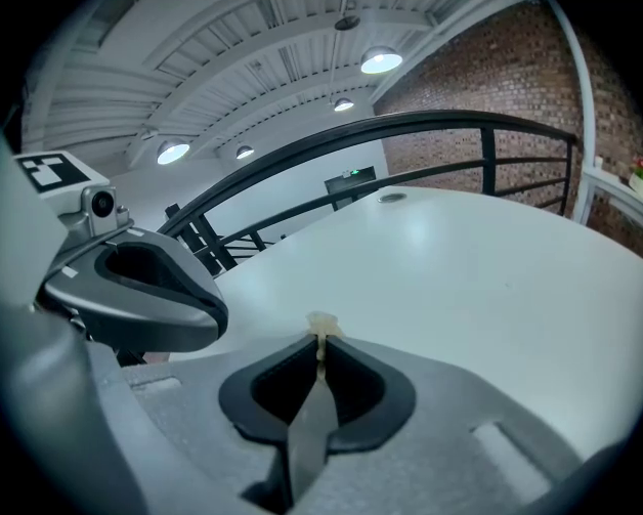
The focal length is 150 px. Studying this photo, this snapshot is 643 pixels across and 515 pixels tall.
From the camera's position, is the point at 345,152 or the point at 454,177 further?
the point at 345,152

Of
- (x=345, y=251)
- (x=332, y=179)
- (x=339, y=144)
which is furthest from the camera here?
(x=332, y=179)

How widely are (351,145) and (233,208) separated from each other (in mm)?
5861

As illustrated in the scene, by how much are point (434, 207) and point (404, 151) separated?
4.76 m

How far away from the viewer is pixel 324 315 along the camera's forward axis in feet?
0.45

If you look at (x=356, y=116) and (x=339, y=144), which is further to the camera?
(x=356, y=116)

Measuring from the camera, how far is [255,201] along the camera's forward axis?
5.19 metres

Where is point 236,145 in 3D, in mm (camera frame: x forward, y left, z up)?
(4260, 2907, 3803)

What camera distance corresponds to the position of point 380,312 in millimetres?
120

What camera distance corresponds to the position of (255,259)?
0.31 meters

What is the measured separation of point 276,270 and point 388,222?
195 millimetres

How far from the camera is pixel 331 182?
17.676 ft

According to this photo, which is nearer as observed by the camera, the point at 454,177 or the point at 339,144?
the point at 339,144

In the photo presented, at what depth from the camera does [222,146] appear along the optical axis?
13.821 ft

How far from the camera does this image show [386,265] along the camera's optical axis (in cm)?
16.3

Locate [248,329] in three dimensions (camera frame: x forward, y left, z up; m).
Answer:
(0.157, 0.083, -0.080)

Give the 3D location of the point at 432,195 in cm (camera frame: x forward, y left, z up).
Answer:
(26.8, -22.8, 13.0)

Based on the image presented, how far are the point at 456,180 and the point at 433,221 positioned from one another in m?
3.38

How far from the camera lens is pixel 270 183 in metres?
4.98

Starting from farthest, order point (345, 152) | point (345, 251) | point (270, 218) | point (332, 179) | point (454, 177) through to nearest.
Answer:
point (332, 179)
point (345, 152)
point (454, 177)
point (270, 218)
point (345, 251)

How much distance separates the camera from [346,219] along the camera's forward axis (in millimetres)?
309

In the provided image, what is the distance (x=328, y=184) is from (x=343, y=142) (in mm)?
5480

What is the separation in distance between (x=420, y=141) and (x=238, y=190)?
13.361ft
